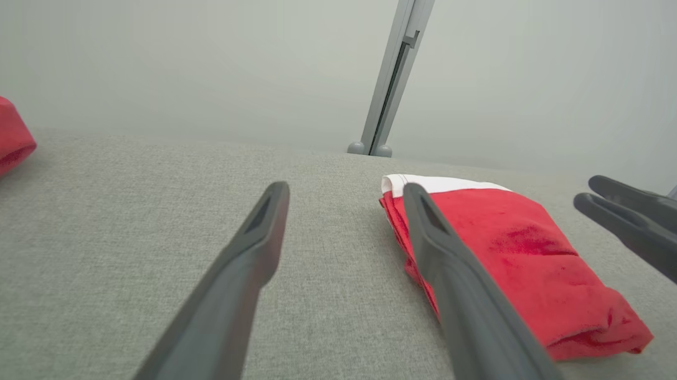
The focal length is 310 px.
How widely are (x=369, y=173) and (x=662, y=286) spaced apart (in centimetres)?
33.1

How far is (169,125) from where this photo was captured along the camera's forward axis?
2.048 ft

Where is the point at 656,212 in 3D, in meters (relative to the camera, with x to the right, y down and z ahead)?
(0.184, 0.014, 0.160)

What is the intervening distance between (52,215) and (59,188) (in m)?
0.034

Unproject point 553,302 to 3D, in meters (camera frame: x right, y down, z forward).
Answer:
(0.144, 0.076, 0.198)

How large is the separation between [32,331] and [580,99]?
979mm

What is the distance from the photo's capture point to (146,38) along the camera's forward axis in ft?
1.718

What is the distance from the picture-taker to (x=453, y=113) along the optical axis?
689 millimetres

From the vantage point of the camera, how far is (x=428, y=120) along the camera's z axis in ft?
2.274

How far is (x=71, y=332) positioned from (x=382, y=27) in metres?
0.596

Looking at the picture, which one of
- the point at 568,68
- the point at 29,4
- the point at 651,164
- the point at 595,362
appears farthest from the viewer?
the point at 651,164

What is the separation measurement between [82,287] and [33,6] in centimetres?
57.6

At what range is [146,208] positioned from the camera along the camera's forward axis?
24.8cm

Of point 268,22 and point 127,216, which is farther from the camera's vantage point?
point 268,22

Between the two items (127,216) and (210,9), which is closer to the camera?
(127,216)

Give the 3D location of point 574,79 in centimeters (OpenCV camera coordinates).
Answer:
(56.3, -26.2, 66.5)

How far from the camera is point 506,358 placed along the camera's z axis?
2.09 inches

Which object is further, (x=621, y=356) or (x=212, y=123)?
(x=212, y=123)

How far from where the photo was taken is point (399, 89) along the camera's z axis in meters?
0.640

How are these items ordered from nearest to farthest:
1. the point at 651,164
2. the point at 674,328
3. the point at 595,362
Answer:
the point at 595,362, the point at 674,328, the point at 651,164

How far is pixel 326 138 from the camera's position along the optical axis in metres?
0.688

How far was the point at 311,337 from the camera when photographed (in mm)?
187

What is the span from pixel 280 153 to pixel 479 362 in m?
0.342
